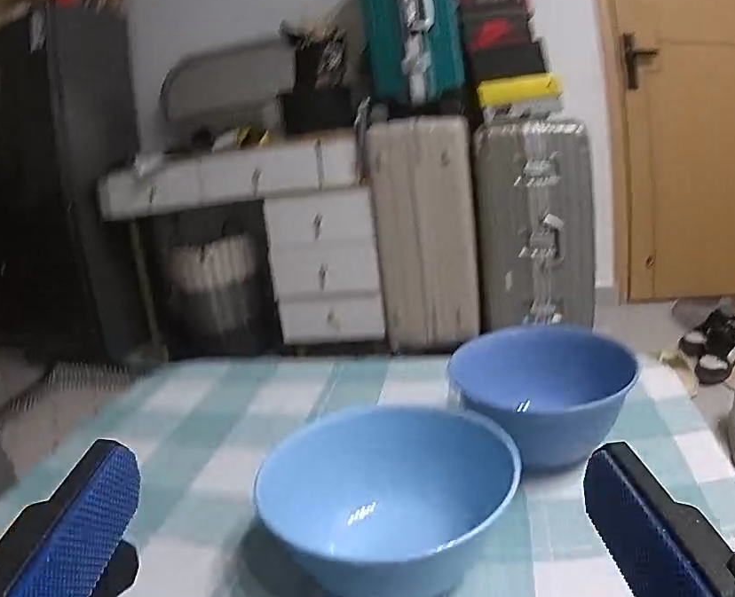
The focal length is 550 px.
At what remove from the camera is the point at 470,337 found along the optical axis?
66.22 inches

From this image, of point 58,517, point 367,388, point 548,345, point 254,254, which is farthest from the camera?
point 254,254

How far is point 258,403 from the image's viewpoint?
0.63m

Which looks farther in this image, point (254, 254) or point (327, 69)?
point (254, 254)

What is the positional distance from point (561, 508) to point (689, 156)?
195.2 centimetres

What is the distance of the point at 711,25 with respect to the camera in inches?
64.43

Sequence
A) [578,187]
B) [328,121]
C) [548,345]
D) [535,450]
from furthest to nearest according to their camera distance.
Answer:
[328,121]
[578,187]
[548,345]
[535,450]

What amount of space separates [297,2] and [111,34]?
80.3 centimetres

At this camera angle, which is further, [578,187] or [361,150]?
[361,150]

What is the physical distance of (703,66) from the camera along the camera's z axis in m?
1.70

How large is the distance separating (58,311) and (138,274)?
382 millimetres

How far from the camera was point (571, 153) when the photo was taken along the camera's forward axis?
144.4 cm

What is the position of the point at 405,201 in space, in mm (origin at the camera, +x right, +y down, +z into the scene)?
(111, -284, 1588)

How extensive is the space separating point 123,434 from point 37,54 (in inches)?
68.68

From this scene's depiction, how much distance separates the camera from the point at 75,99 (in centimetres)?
174.4

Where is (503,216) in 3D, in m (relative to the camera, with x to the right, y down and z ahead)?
(0.395, -0.239, 1.538)

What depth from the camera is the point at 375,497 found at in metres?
0.40

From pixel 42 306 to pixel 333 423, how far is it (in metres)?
2.04

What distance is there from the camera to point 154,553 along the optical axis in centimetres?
37.9

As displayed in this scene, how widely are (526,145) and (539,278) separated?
1.292 feet

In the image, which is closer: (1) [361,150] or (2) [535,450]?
(2) [535,450]

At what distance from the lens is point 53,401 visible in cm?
169.9

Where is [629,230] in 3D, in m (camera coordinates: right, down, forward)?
(1.030, -0.267, 1.959)
